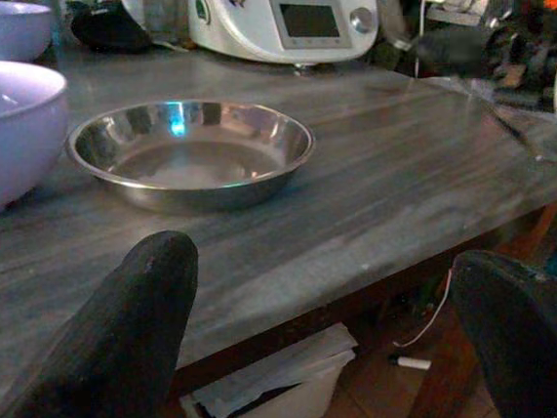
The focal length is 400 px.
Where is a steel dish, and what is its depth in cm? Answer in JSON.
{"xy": [191, 151], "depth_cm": 27.8}
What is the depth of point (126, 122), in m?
0.271
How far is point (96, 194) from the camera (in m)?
0.231
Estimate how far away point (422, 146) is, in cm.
33.9
